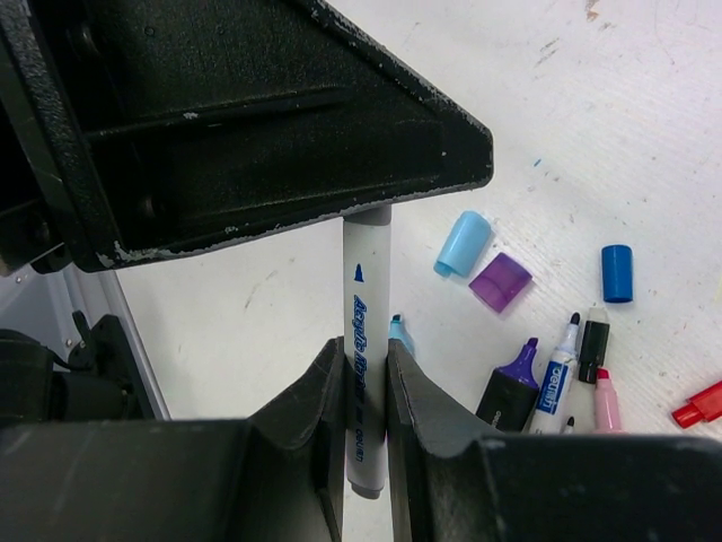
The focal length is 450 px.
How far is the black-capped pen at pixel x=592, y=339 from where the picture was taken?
about 24.0 centimetres
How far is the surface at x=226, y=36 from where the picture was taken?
about 7.6 centimetres
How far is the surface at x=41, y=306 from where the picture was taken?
about 51.5 centimetres
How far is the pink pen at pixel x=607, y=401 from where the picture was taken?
about 22.9 centimetres
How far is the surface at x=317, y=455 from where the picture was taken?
about 6.5 centimetres
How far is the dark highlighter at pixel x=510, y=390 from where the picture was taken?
about 24.7 centimetres
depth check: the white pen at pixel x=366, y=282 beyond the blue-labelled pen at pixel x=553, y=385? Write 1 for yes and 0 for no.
0
